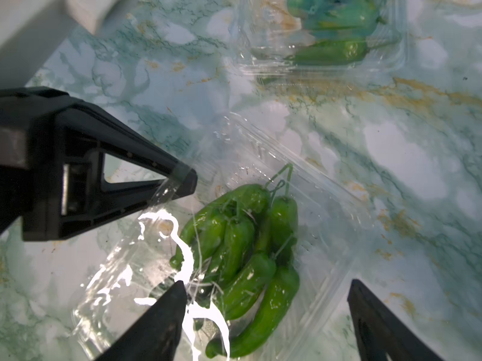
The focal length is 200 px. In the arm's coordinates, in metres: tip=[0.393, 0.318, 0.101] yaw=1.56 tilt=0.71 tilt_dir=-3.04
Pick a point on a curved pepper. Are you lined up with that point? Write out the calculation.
Curved pepper: at (283, 286)
Spot straight below the gripper: (269, 270)
Error right in the image ≈ 0.010 m
Error up in the image ≈ -0.012 m
Image right, in the arm's axes = (cos(yaw), sin(yaw)) = (cos(1.56), sin(1.56)) = (0.011, 1.000)
Image up, in the arm's axes = (-sin(yaw), cos(yaw)) = (-1.000, 0.011)
Move = error right × image right + error up × image up = 0.010 × (0.011, 1.000) + (-0.012) × (-1.000, 0.011) = (0.012, 0.010) m
New position = tip + move = (0.393, 0.318) + (0.012, 0.010) = (0.405, 0.328) m
Length of the move = √(0.012² + 0.010²) = 0.016 m
Lined up (within 0.02 m)? 0.016 < 0.02, so yes
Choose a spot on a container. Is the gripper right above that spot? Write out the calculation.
Container: at (235, 157)
Spot straight below the gripper: (269, 270)
Error right in the image ≈ -0.036 m
Error up in the image ≈ 0.093 m
Image right, in the arm's axes = (cos(yaw), sin(yaw)) = (cos(1.56), sin(1.56)) = (0.011, 1.000)
Image up, in the arm's axes = (-sin(yaw), cos(yaw)) = (-1.000, 0.011)
Move = error right × image right + error up × image up = -0.036 × (0.011, 1.000) + 0.093 × (-1.000, 0.011) = (-0.093, -0.035) m
New position = tip + move = (0.393, 0.318) + (-0.093, -0.035) = (0.300, 0.283) m
Length of the move = √((-0.093)² + (-0.035)²) = 0.099 m
Lined up (within 0.02 m)? 0.099 ≥ 0.02, so no
